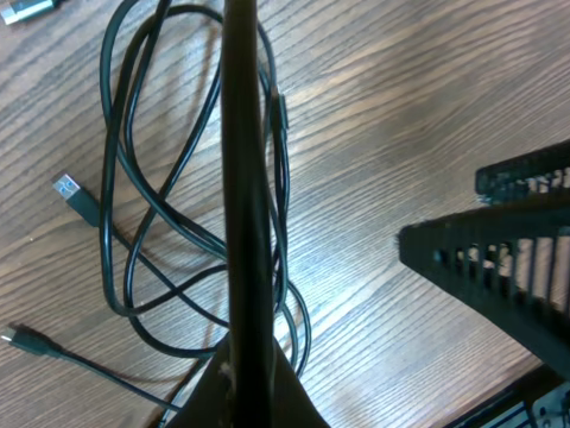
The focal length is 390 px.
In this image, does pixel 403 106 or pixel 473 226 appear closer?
pixel 473 226

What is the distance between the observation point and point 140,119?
9.67 inches

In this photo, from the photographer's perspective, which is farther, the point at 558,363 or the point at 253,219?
the point at 558,363

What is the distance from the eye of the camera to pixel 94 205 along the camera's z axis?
0.814 feet

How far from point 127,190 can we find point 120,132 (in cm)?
3.9

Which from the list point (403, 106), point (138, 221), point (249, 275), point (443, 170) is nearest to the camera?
point (249, 275)

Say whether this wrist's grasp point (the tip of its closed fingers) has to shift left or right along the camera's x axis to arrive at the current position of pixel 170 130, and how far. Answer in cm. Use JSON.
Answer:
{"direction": "left", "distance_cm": 6.9}

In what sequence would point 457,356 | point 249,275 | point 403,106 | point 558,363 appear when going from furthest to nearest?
point 457,356
point 403,106
point 558,363
point 249,275

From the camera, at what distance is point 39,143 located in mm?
232

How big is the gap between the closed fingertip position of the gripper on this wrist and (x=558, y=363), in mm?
94

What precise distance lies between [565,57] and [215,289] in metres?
0.336

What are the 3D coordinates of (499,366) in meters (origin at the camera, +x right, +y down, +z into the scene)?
(0.216, 0.155, 0.405)

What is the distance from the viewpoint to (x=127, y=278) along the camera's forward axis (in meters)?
0.266

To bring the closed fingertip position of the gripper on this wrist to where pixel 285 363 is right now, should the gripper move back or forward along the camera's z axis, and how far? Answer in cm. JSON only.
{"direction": "back", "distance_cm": 1.9}

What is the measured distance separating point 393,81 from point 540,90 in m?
0.135

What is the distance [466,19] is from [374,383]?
31.3 cm

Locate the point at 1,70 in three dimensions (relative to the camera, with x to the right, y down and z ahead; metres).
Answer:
(-0.169, -0.085, 0.216)

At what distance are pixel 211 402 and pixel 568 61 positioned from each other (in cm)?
39.2

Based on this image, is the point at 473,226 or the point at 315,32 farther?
the point at 315,32

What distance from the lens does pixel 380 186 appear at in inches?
12.21

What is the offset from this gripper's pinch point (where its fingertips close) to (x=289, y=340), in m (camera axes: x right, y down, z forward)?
(0.011, 0.072, 0.230)

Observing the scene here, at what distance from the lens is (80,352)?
0.275m

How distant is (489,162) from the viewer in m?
0.333

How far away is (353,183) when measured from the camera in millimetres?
303

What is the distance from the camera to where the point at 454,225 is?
0.137m

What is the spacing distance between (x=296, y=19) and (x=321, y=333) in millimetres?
244

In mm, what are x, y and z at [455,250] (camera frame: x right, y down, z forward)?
(59, 13, 140)
